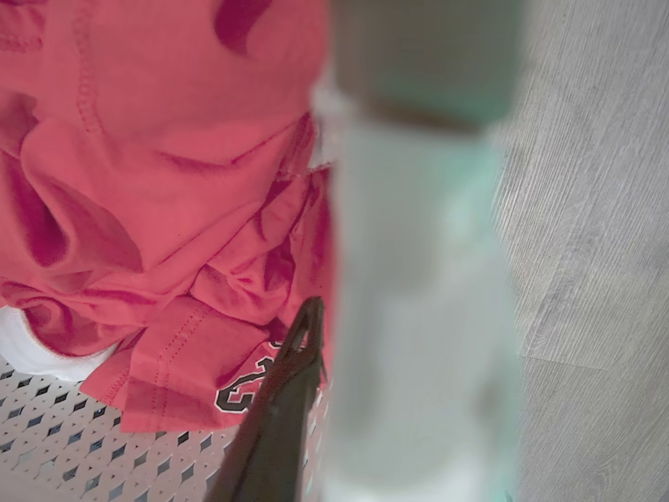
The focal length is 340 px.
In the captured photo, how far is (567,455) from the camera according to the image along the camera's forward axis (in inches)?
15.75

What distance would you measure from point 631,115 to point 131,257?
37.9 centimetres

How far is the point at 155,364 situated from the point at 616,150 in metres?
0.380

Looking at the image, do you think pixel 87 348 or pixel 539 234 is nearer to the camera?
pixel 87 348

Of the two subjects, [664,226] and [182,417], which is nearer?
[182,417]

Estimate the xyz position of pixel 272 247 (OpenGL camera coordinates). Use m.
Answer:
(-0.025, 0.002, -0.141)

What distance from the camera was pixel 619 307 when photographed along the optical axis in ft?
1.111

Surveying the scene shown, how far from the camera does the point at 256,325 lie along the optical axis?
0.527 feet

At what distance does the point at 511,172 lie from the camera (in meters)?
0.311

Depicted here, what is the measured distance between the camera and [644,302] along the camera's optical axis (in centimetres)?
33.4

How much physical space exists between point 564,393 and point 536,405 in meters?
0.032

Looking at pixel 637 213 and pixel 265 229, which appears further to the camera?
pixel 637 213

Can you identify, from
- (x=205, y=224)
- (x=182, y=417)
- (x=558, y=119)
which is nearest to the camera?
(x=205, y=224)

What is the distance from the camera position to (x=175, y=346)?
0.483 feet

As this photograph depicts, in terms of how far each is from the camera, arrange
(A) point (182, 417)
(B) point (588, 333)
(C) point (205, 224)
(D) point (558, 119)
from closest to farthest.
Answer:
(C) point (205, 224) → (A) point (182, 417) → (D) point (558, 119) → (B) point (588, 333)

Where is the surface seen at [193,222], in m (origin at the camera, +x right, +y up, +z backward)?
(-0.048, 0.010, -0.117)

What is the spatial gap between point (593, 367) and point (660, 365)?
6.9 cm

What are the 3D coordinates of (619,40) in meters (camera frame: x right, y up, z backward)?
(0.226, 0.167, -0.262)

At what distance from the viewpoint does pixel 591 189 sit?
307 millimetres

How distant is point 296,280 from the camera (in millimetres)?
153

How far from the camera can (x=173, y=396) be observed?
0.501 ft

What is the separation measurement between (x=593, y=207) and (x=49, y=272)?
39.2 centimetres

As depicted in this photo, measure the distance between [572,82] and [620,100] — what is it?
0.142 ft
